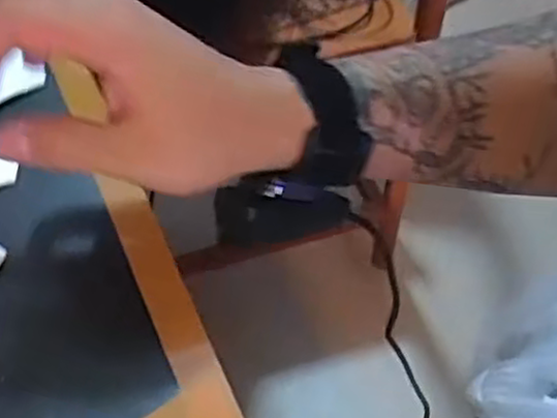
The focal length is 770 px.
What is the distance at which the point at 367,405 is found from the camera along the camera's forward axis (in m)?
1.118

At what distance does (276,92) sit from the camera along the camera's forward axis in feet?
1.185

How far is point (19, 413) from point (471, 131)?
253mm

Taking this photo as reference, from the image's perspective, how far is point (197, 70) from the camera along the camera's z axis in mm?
351

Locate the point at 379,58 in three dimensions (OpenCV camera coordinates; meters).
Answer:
(0.047, -0.069, 0.380)

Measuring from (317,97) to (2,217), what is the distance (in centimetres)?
17.9

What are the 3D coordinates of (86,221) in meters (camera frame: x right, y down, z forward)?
(-0.102, 0.007, 0.405)

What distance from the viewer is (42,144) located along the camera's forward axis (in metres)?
0.326

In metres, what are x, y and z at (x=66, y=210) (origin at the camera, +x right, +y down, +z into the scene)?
(-0.114, 0.001, 0.410)

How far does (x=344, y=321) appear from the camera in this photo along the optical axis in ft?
3.967

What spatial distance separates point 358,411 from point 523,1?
114.1cm

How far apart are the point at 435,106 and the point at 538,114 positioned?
0.053 metres

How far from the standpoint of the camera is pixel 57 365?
1.151 ft

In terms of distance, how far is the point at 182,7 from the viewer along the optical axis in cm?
95.2

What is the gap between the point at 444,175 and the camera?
410mm

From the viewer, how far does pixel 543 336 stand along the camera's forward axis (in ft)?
3.788

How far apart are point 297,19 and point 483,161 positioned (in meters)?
0.642
